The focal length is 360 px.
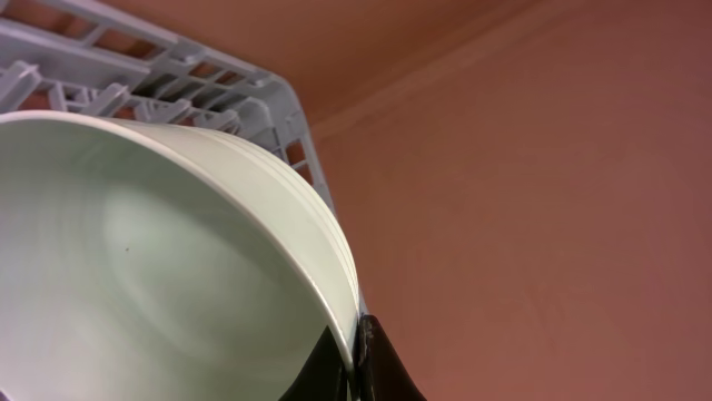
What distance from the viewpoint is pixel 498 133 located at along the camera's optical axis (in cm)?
48.4

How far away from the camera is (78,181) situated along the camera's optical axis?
0.368 ft

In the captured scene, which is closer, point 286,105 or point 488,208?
point 286,105

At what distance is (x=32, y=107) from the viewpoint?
270 mm

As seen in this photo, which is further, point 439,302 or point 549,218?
point 439,302

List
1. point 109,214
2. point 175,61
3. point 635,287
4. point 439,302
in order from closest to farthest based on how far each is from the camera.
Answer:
point 109,214 → point 175,61 → point 635,287 → point 439,302

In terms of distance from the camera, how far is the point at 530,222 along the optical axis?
18.27 inches

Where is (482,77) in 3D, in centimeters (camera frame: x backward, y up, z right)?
(-49.4, 16.8, 17.9)

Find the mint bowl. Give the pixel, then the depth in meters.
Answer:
[146, 277], 0.137 meters

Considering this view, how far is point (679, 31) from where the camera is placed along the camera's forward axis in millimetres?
411

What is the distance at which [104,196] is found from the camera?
0.121 meters

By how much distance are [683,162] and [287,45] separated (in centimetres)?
46.0

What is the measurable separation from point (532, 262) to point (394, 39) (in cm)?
33.1

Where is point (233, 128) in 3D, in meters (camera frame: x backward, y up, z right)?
(-0.396, 0.078, -0.131)

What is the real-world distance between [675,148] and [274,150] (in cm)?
46.9

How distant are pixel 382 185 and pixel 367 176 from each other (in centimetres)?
2.8

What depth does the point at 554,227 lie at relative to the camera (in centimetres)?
45.3

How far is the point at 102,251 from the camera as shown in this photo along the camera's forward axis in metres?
0.129
